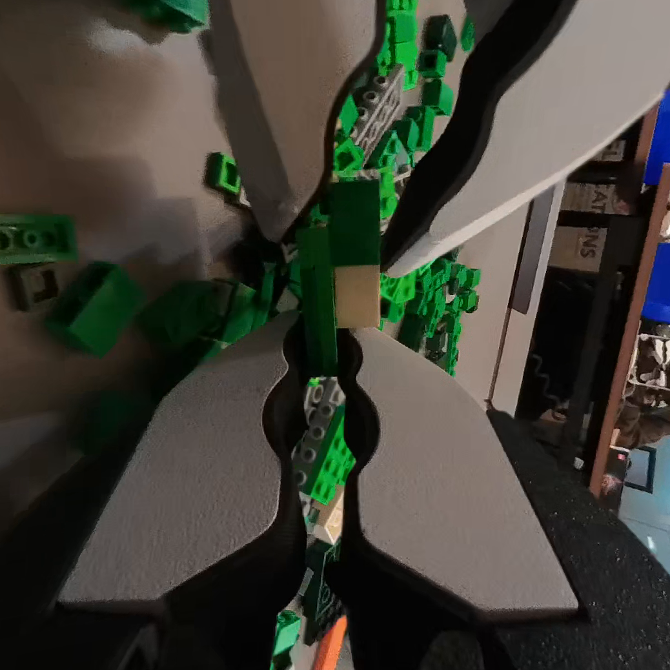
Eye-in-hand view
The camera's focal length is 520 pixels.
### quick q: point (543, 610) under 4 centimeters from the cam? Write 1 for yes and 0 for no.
0

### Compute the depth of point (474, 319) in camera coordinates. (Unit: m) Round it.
Estimated at 0.37 meters.

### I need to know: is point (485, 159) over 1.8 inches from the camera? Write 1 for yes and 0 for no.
1

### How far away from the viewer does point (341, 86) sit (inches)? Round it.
Approximately 3 inches.

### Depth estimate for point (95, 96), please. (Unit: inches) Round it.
Somewhere near 4 inches.

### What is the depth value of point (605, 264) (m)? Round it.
1.59 meters from the camera.

